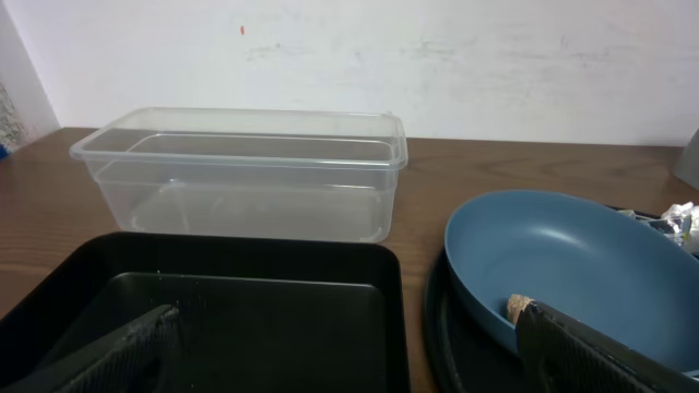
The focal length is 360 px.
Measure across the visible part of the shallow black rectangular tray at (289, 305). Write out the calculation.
Actual size ≈ 27.4 cm
Edge pixels: (15, 308), (403, 317)
Size in pixels = √((403 - 15)² + (317 - 308)²) = 388 px
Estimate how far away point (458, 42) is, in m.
0.527
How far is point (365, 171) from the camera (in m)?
0.315
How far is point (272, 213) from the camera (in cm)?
35.3
